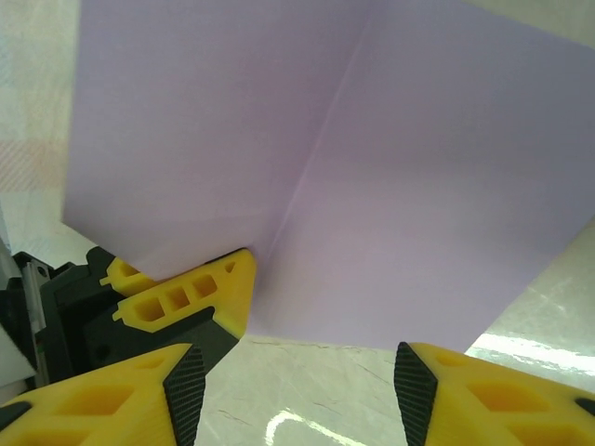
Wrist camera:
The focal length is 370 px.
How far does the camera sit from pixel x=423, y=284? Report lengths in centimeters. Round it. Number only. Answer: 14
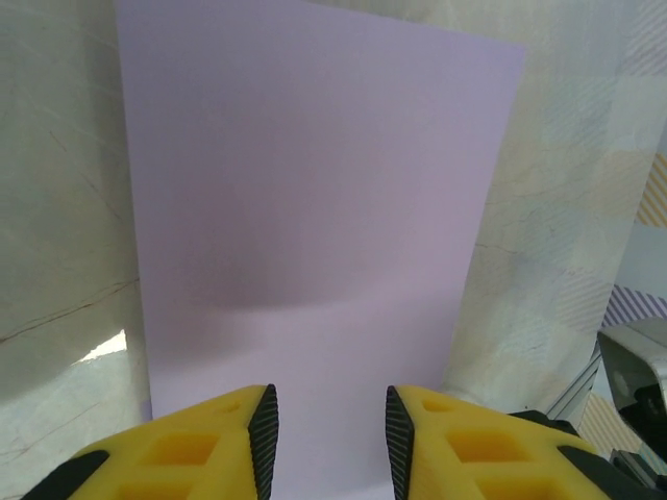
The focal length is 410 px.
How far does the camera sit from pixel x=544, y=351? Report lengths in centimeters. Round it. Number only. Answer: 37
